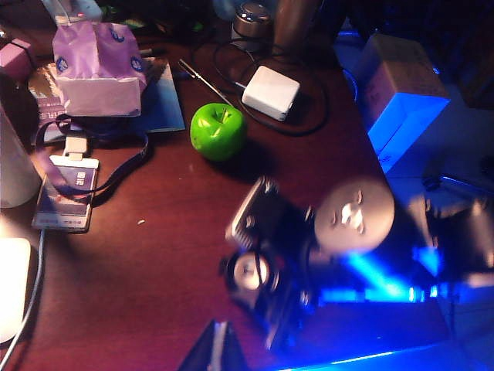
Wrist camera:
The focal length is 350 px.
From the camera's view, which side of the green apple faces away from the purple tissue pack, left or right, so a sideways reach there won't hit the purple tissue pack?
right
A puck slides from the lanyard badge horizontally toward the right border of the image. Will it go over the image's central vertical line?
yes
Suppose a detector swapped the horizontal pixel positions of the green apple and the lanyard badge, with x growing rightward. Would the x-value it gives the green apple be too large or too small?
too small
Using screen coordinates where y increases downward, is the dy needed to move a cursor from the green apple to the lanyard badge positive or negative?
positive
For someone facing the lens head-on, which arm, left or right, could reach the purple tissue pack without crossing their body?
right
